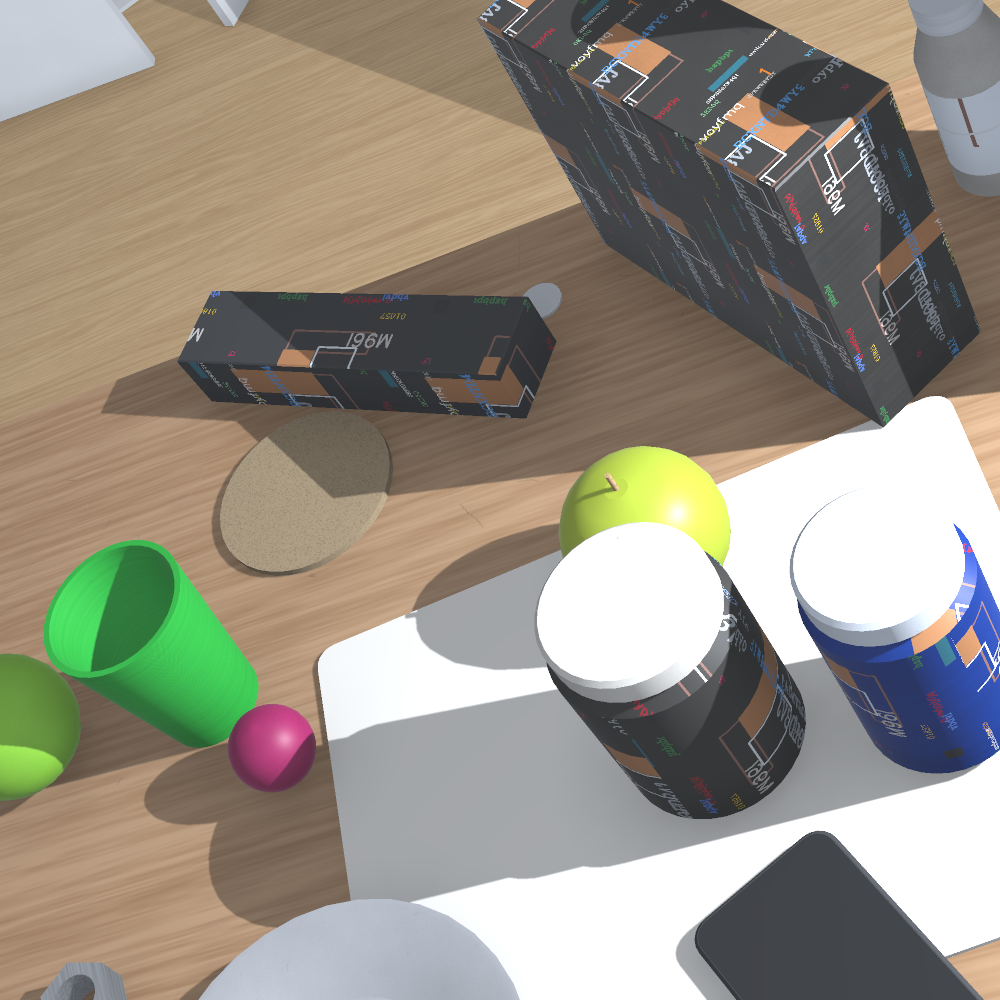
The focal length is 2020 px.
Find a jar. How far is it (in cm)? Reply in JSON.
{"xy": [904, 625], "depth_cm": 70.4}
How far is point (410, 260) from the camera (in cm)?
214.5
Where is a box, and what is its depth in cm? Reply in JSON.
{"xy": [748, 182], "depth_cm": 79.0}
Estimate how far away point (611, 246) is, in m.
1.021
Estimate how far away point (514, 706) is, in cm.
89.2
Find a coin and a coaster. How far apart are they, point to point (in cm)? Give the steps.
Coin: at (545, 298), depth ~ 102.5 cm
Coaster: at (306, 493), depth ~ 101.5 cm
Gap across the image ~ 15.6 cm
Depth gap = 102.5 - 101.5 = 1.0 cm
Total distance = sqrt(gap across the image**2 + depth gap**2) = sqrt(15.6**2 + 1.0**2) = 15.6 cm
